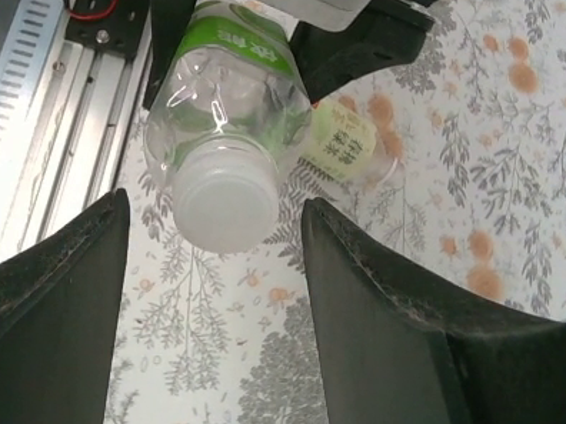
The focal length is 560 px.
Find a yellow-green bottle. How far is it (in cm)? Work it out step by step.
Position in the image: (349, 143)
Endpoints: (333, 178), (367, 120)
Apparent span = √((367 - 333)² + (178 - 120)²) = 67 px
Actual span ≈ 6.3 cm
Depth = focal length × actual span / apparent span = 560 × 6.3 / 67 = 52.7 cm
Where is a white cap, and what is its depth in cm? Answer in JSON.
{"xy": [226, 200], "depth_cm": 16.9}
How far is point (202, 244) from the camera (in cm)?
17.8
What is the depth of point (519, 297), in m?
0.569
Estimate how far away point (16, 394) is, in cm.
6.8
